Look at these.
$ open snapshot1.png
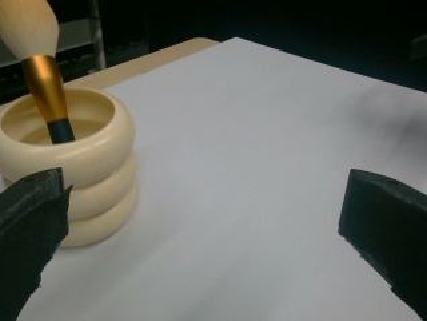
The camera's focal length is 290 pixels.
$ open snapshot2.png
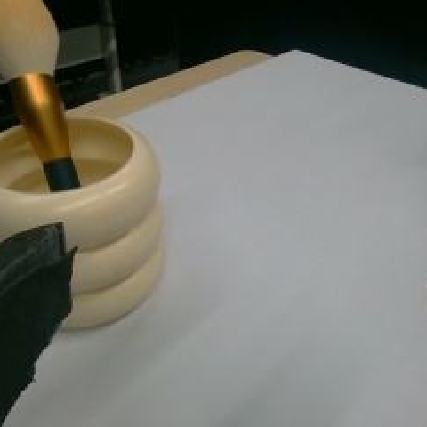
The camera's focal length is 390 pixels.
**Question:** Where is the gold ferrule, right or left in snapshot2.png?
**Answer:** left

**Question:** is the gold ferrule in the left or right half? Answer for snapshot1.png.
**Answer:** left

